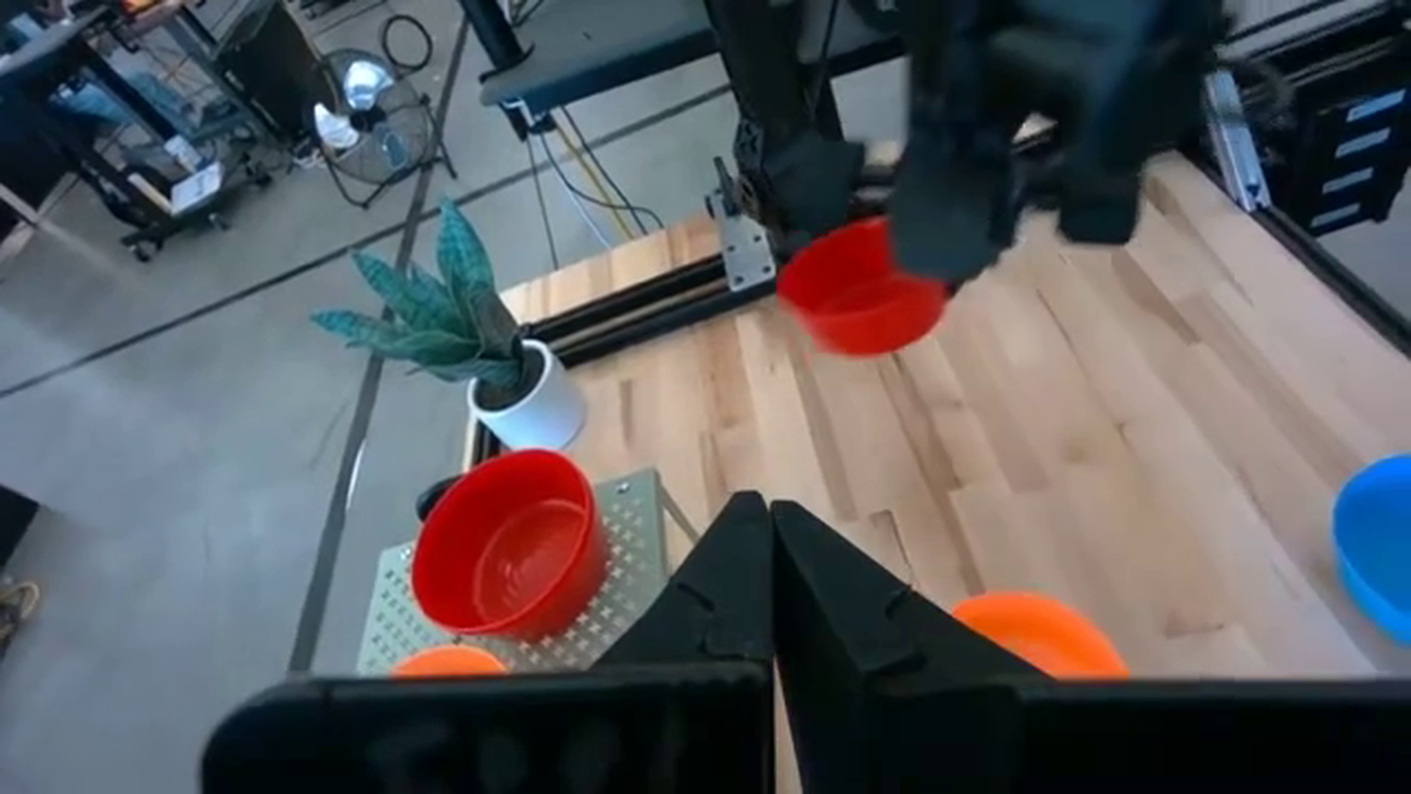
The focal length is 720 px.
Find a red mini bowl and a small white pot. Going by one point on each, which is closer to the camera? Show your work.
Red mini bowl: at (512, 543), depth ≈ 48.2 cm
Small white pot: at (541, 422), depth ≈ 70.3 cm
Comparison: 48.2 < 70.3
Closer to the camera: red mini bowl
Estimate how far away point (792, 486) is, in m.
0.60
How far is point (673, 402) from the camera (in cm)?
71.5
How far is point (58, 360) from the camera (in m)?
3.85
